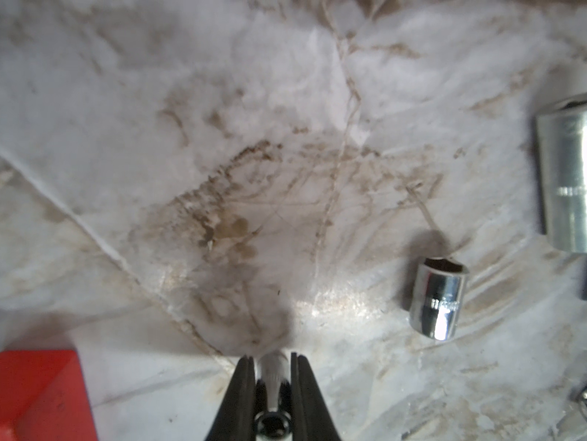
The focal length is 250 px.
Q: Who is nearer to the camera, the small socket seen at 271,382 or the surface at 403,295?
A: The small socket seen at 271,382
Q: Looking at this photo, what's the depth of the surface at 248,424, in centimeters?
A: 5.8 cm
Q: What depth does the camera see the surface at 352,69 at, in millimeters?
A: 79 mm
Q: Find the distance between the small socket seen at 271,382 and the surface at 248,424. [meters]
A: 0.019 m
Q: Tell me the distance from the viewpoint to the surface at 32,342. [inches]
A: 3.3 in
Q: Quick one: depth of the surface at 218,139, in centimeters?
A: 7.8 cm
